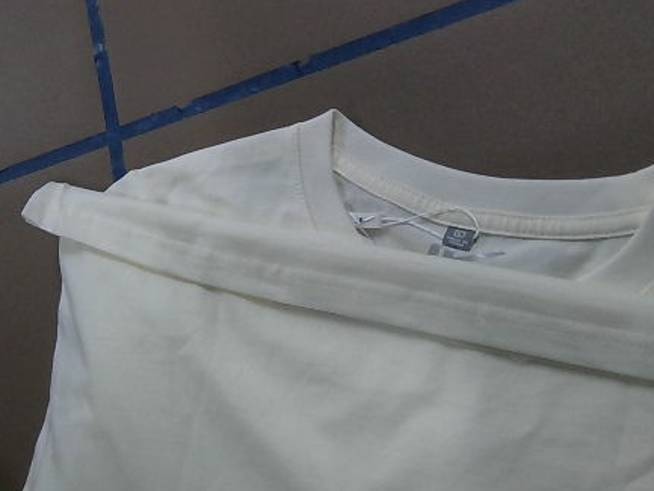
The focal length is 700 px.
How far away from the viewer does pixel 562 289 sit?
0.333m

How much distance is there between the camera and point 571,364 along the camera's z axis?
0.332 m

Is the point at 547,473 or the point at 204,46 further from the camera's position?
the point at 204,46

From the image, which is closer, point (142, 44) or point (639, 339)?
point (639, 339)

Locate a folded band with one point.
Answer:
(414, 313)

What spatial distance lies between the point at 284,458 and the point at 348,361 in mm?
63

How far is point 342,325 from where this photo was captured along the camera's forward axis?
1.211 feet

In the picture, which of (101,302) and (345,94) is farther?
(101,302)

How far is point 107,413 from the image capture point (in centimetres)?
40.8

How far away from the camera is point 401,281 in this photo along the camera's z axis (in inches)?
14.11

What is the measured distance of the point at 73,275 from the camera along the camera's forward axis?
1.402 ft

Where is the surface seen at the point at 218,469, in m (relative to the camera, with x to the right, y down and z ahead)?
(-0.060, 0.123, 0.381)

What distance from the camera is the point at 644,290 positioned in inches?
12.85

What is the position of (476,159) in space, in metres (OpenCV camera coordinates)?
(0.075, -0.043, 0.357)

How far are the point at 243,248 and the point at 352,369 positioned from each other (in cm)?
9.0

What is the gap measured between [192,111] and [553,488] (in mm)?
282

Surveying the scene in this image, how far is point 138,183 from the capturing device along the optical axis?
16.61 inches

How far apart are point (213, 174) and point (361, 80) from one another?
0.101 meters
